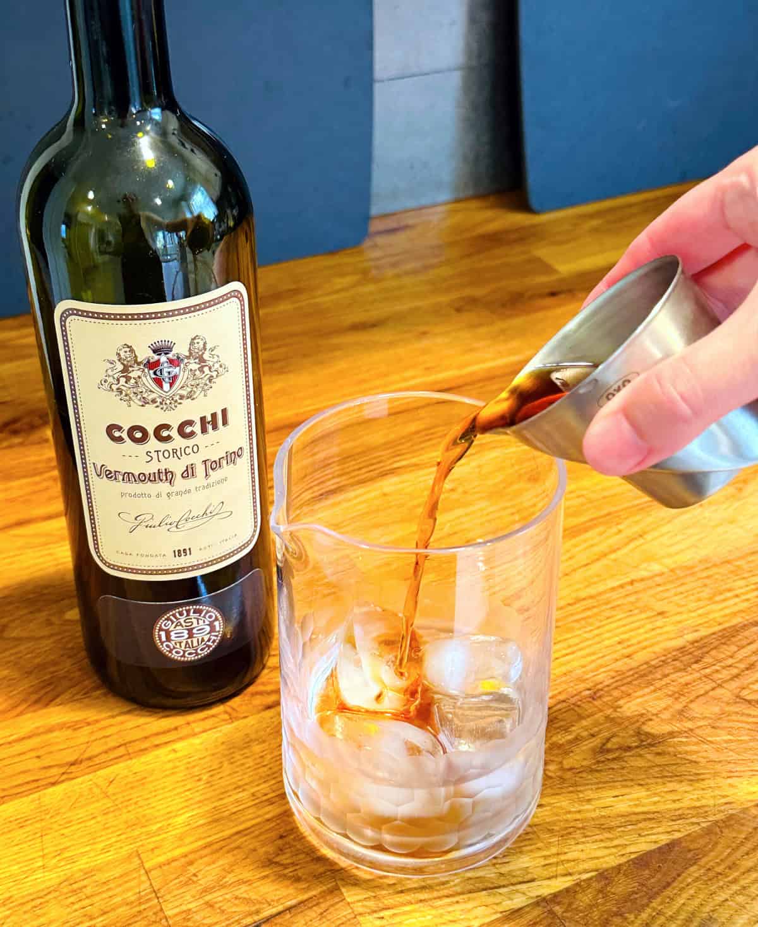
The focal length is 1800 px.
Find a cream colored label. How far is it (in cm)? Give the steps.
Pixel: (164, 430)
Edges: (150, 305), (178, 578)
Span in pixels = √((178 − 150)² + (578 − 305)²) = 274 px
Actual span ≈ 9.4 cm
Distance from the camera = focal length × actual span ÷ span in pixels = 1800 × 9.4 ÷ 274 = 61.8 cm
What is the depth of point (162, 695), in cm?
67.8
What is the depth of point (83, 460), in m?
0.627
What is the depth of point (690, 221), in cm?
65.2
